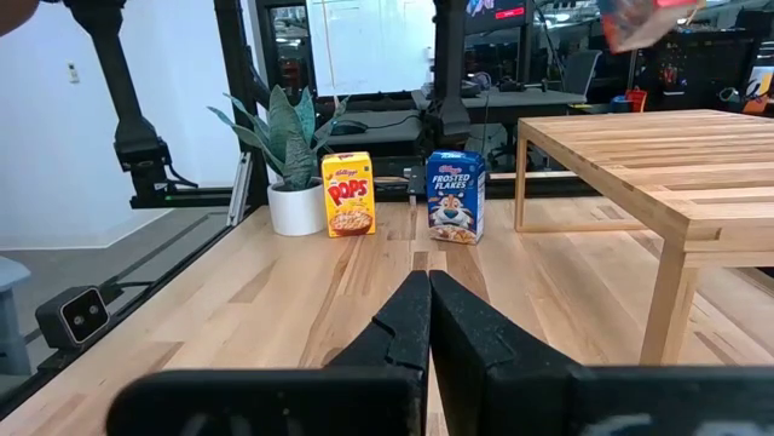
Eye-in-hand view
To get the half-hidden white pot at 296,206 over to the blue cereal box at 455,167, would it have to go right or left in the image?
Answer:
right
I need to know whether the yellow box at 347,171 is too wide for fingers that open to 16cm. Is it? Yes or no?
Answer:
no
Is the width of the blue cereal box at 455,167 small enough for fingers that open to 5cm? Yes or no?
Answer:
no
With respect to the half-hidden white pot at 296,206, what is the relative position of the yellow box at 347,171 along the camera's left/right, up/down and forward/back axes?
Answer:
right: 8.4cm / up: 5.1cm / back: 3.3cm
